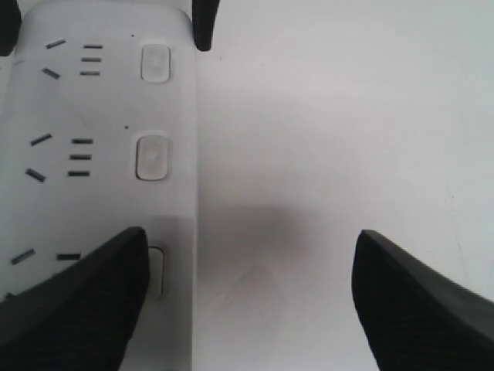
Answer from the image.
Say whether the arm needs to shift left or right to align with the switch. Left.
